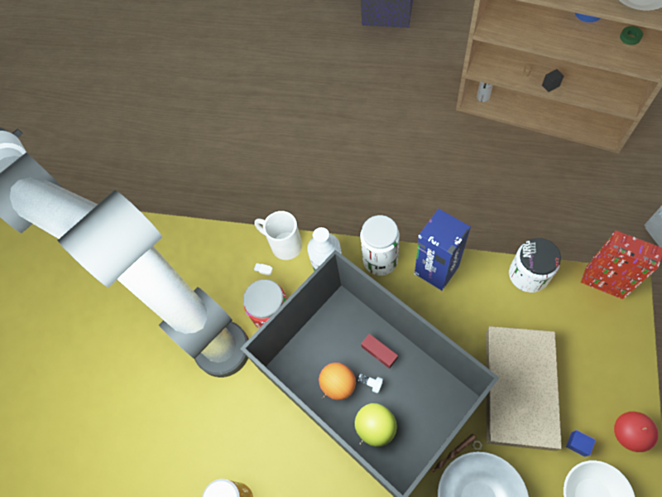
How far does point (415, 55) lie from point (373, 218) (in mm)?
1583

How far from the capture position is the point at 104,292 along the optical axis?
1271mm

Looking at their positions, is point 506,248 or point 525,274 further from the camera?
point 506,248

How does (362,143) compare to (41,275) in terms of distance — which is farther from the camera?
(362,143)

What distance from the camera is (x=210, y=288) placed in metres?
1.25

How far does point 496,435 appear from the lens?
102.6 cm

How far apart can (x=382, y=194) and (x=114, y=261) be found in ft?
5.11

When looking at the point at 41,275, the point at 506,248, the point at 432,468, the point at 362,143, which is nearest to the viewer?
the point at 432,468

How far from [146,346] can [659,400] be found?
1047 mm

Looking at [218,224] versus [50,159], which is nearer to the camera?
[218,224]

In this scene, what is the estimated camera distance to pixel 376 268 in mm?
1193

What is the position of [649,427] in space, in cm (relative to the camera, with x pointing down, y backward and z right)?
(31.9, -98.8, 56.9)

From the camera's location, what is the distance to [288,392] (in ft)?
3.17

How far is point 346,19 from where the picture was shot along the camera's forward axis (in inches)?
102.27

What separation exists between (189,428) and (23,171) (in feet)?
1.92

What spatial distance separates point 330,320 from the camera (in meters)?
1.19

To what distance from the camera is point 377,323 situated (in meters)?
1.18

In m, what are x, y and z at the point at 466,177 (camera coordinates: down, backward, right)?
(-0.278, -2.172, 0.531)

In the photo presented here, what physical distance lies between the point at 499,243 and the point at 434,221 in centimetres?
106.9

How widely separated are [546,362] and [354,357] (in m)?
0.38

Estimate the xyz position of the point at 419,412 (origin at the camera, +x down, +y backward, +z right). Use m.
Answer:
(0.325, -1.093, 0.174)

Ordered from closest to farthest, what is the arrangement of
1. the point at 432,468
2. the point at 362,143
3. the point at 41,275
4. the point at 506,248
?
1. the point at 432,468
2. the point at 41,275
3. the point at 506,248
4. the point at 362,143

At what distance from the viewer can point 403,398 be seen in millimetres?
1108
